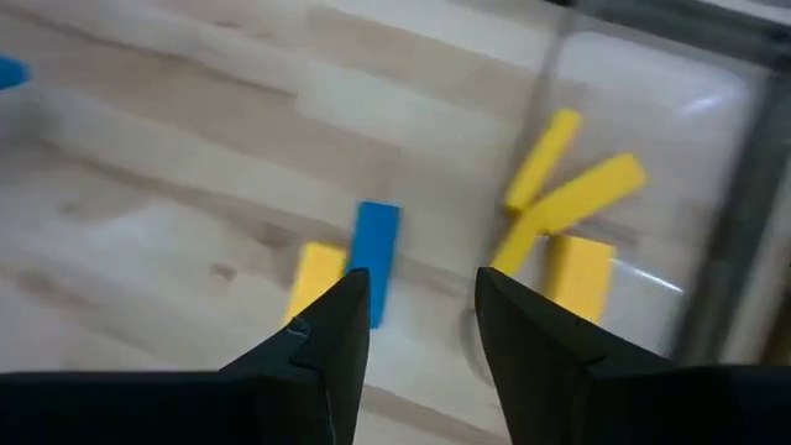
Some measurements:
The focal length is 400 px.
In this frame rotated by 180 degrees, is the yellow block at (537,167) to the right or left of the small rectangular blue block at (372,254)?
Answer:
Left.
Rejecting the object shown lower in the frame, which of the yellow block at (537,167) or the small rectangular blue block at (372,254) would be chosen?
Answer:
The yellow block.
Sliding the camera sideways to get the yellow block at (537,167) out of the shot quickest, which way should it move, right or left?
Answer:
Left.
